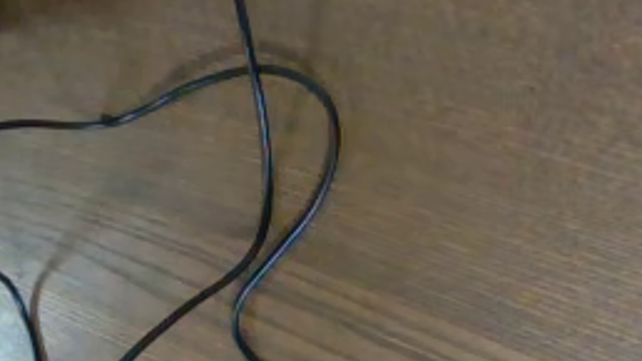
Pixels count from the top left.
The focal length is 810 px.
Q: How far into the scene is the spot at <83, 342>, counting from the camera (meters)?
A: 0.349 meters.
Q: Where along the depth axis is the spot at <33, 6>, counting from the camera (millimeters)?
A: It's about 353 millimeters away.
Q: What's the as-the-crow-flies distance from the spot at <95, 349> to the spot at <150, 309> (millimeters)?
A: It comes to 35 millimeters.
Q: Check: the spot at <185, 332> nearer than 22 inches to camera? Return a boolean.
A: true
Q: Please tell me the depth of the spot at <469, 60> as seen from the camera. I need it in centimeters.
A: The spot at <469, 60> sits about 30.2 centimeters away.
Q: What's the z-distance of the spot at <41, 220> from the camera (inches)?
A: About 13.9 inches.
